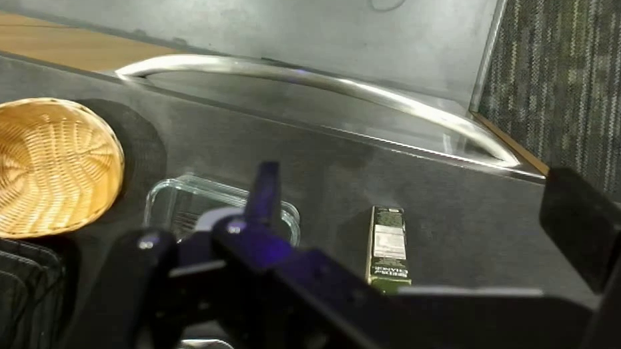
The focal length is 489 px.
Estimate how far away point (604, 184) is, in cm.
143.6
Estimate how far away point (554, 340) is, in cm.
8.5
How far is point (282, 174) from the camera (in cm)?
58.6
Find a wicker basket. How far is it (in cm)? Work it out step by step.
Pixel: (35, 167)
Edge pixels: (23, 99), (42, 236)
Size in the image = √((42 − 23)² + (236 − 99)²) = 138 px
Actual size ≈ 16.3 cm
Distance = focal length × actual size ÷ size in the image = 489 × 16.3 ÷ 138 = 57.8 cm
